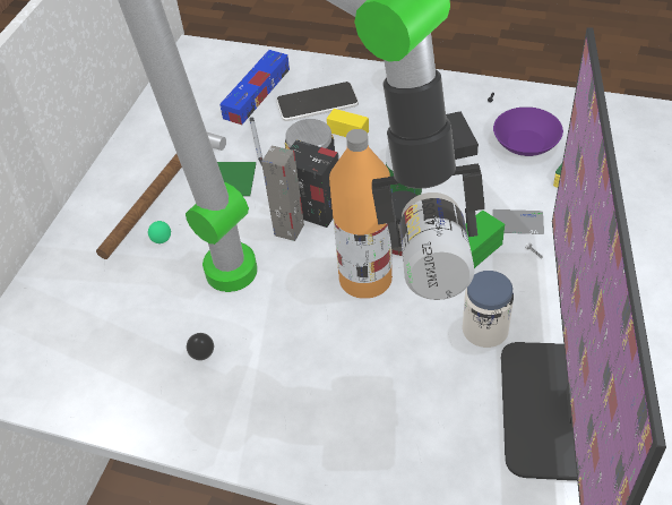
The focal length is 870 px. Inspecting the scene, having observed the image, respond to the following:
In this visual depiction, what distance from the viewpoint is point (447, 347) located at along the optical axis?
1.344 metres

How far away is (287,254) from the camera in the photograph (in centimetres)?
148.7

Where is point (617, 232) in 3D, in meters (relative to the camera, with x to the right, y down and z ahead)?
(0.290, -0.020, 0.906)

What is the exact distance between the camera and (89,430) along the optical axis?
4.224ft

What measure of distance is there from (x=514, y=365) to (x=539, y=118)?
547 millimetres

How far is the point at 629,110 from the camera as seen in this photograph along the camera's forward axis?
65.68 inches

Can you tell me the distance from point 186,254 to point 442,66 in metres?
1.576

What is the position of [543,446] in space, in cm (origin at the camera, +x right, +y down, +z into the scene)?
(28.7, 26.9, 121.5)

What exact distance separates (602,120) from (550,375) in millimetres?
438

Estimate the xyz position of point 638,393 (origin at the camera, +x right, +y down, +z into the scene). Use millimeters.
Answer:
(275, 128, 800)

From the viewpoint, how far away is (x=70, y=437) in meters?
1.282

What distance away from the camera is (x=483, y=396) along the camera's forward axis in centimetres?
128.4

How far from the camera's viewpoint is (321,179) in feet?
4.693

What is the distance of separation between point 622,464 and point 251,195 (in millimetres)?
902

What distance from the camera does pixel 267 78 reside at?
5.719 feet

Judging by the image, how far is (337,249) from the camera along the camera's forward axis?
1.364 metres

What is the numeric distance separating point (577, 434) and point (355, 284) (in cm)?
43.1

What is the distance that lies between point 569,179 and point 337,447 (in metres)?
0.499
